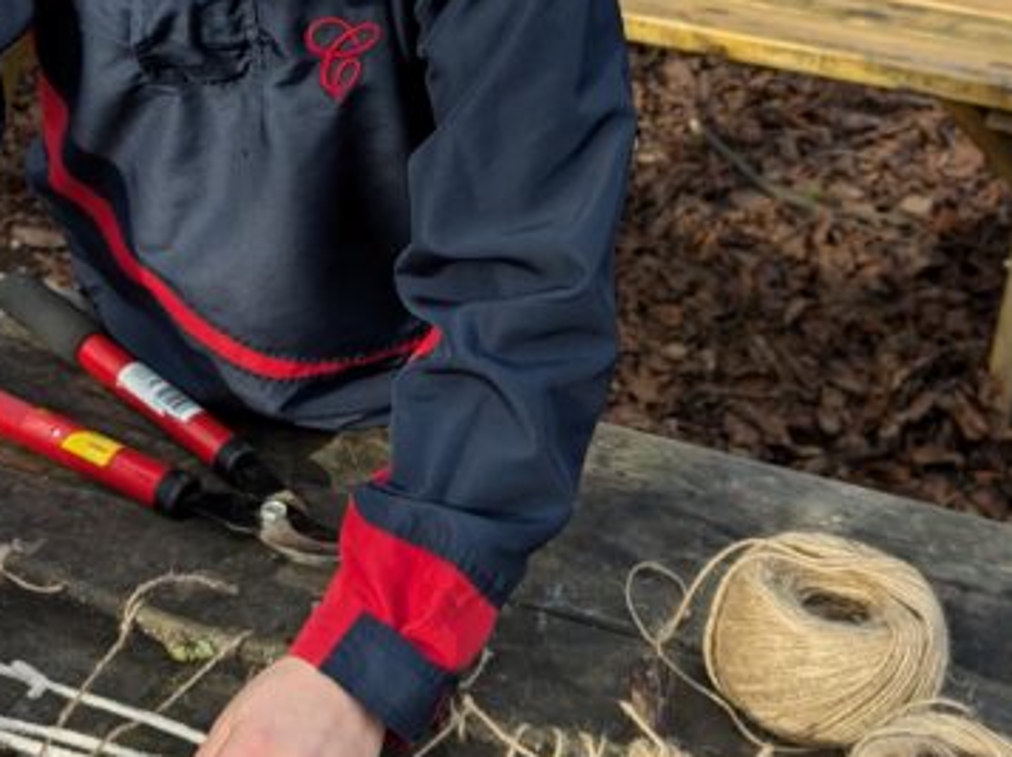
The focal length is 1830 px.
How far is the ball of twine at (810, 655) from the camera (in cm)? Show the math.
Endpoints: (701, 641), (949, 641)
True span: about 22.2 cm
Span in pixels = 949 - 701 = 248 px
Depth = focal length * true span / span in pixels = 1830 * 22.2 / 248 = 163.8 cm
